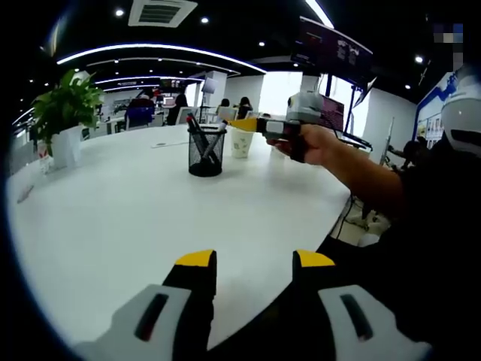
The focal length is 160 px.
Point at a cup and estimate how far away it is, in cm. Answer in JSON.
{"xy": [241, 139], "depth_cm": 45.6}
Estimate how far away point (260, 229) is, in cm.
21.5
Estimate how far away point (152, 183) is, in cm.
27.9
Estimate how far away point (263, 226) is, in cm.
22.3
